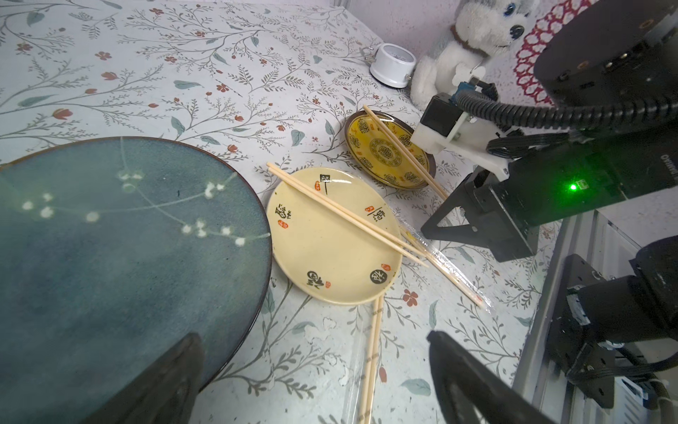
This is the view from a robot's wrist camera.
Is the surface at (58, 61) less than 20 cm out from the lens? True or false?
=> False.
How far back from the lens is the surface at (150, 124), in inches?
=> About 10.3 in.
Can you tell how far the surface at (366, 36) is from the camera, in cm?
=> Depth: 59.4 cm.
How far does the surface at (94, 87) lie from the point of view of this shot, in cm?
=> Looks like 26.7 cm.
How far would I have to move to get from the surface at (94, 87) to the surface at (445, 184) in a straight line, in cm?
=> Roughly 46.9 cm in a straight line.
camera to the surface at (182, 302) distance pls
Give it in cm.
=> 17.6 cm, roughly.
